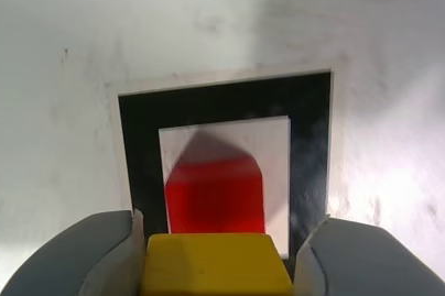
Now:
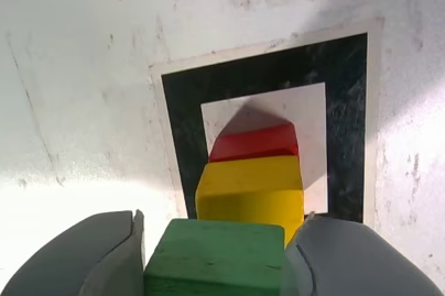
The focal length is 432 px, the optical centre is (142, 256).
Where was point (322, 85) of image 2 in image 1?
[285, 119]
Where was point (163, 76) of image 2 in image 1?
[120, 97]
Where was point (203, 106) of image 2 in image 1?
[161, 132]
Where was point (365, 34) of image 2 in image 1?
[329, 72]
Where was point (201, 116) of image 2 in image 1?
[158, 142]
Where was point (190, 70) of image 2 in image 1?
[149, 93]
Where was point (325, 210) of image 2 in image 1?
[286, 251]
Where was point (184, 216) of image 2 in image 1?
hidden
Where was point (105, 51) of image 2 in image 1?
[57, 64]
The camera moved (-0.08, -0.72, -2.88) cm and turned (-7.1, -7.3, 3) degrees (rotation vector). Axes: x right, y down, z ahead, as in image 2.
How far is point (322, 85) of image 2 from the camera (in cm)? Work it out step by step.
In image 1: (285, 119)
Lens distortion: small
Corrected for the turn = (285, 119) rotated by (7.1, 7.3, -3) degrees = (349, 38)
Parallax in y = 38 − 85 = -47 px
Pixels from centre = 38 − 256 = -218 px
Depth = (focal length × move down − pixels from centre × move ahead) ÷ parallax = (432 × (-0.72) − (-218) × (-2.88)) ÷ (-47) = (-311.04 − 627.84) ÷ (-47) = -938.88 ÷ (-47) = 20.0 cm
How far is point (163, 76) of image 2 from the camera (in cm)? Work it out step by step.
In image 1: (120, 97)
Lens distortion: small
Corrected for the turn = (120, 97) rotated by (7.1, 7.3, -3) degrees = (165, 33)
Parallax in y = 33 − 76 = -43 px
Pixels from centre = 33 − 256 = -223 px
Depth = (focal length × move down − pixels from centre × move ahead) ÷ parallax = (432 × (-0.72) − (-223) × (-2.88)) ÷ (-43) = (-311.04 − 642.24) ÷ (-43) = -953.28 ÷ (-43) = 22.2 cm
